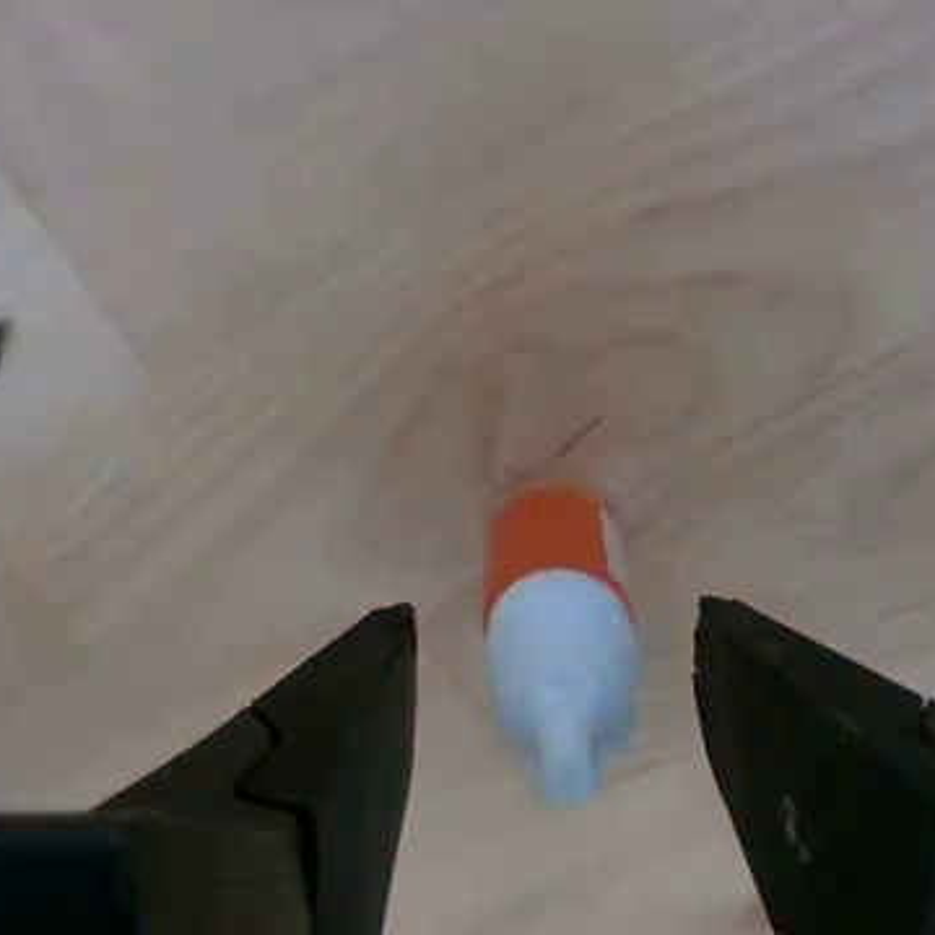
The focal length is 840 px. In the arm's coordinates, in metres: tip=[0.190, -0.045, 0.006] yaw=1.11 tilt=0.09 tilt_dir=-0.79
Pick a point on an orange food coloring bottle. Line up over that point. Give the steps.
Orange food coloring bottle: at (557, 624)
Spot straight below the gripper: (546, 622)
Gap right in the picture ≈ 0.001 m
Gap up in the picture ≈ 0.007 m
Picture right, in the arm's axes = (cos(yaw), sin(yaw)) = (cos(1.11), sin(1.11)) = (0.445, 0.896)
Picture up, in the arm's axes = (-sin(yaw), cos(yaw)) = (-0.896, 0.445)
Move = gap right · picture right + gap up · picture up = 0.001 · (0.445, 0.896) + 0.007 · (-0.896, 0.445) = (-0.006, 0.004) m
Target = tip + move = (0.190, -0.045) + (-0.006, 0.004) = (0.184, -0.041) m
Distance to move = √((-0.006)² + 0.004²) = 0.007 m
Lined up before the move (within 0.02 m)? 0.007 < 0.02, so yes
